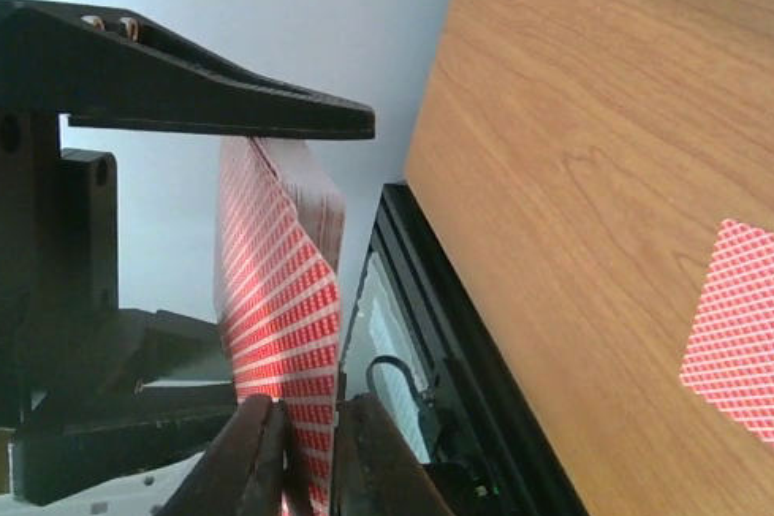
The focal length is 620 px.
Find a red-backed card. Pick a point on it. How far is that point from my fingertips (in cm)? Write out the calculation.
Where the fingertips would meet: pixel (316, 427), depth: about 9.5 cm
Red-backed card: pixel (749, 358), depth: about 19.9 cm
Forward = object depth - fingertip depth = 19.9 - 9.5 = 10.4 cm
Right of the fingertips: about 14.2 cm
Down from the fingertips: about 1.5 cm
Distance = sqrt(forward^2 + right^2 + down^2) = sqrt(10.4^2 + 14.2^2 + 1.5^2) = 17.7 cm
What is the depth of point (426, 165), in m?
0.480
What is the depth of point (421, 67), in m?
0.534
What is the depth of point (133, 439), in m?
0.141
